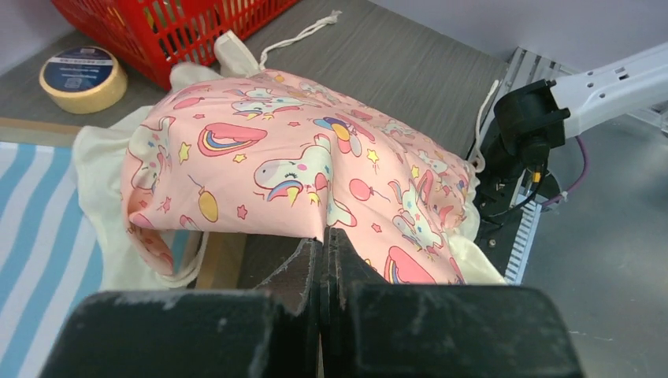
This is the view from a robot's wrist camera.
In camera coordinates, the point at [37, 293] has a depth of 31.8 centimetres.
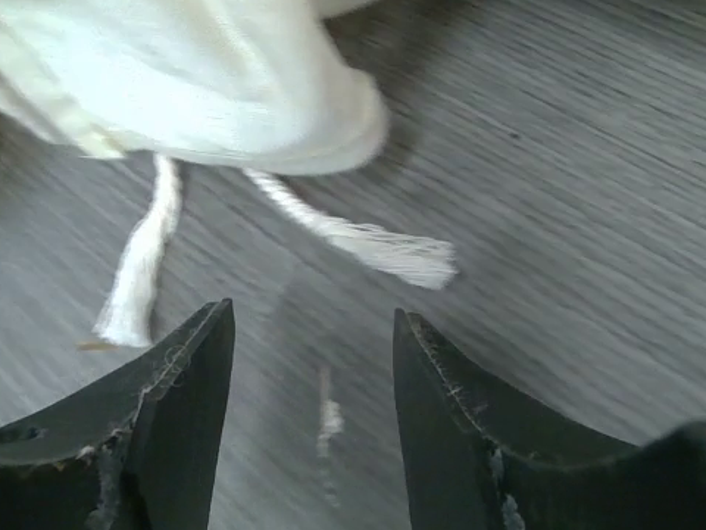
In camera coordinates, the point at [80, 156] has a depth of 21.8 centimetres.
